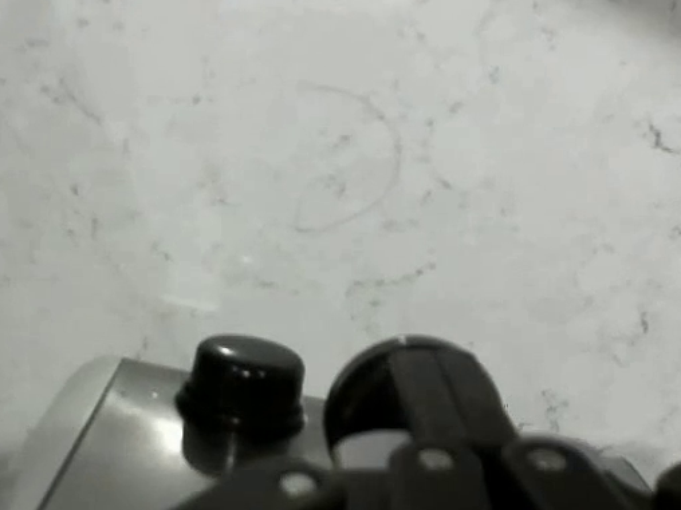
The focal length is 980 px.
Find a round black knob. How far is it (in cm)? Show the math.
Pixel: (240, 394)
Edges: (189, 377), (300, 395)
Size in pixels = √((300 - 189)² + (395 - 377)²) = 112 px
True size ≈ 2.5 cm
Depth = focal length · true size / size in pixels = 980 · 2.5 / 112 = 21.9 cm
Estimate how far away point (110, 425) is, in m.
0.205
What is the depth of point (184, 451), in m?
0.203
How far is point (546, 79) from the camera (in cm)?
25.0
